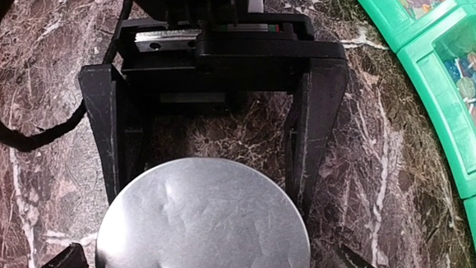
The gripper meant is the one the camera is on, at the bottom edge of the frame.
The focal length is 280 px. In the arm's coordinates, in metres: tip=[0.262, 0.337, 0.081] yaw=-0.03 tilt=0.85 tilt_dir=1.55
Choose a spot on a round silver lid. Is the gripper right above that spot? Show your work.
Round silver lid: at (202, 238)
Going straight down, the gripper lands at: (206, 263)
Gap right in the picture ≈ -0.001 m
Gap up in the picture ≈ 0.010 m
Picture right, in the arm's axes = (cos(yaw), sin(yaw)) = (cos(-0.03), sin(-0.03)) = (1.000, -0.030)
Picture up, in the arm's axes = (-sin(yaw), cos(yaw)) = (0.030, 1.000)
Move = gap right · picture right + gap up · picture up = -0.001 · (1.000, -0.030) + 0.010 · (0.030, 1.000) = (-0.001, 0.010) m
Goal = tip + move = (0.262, 0.337) + (-0.001, 0.010) = (0.261, 0.347) m
Length of the move = √((-0.001)² + 0.010²) = 0.010 m
Lined up (within 0.02 m)? 0.010 < 0.02, so yes
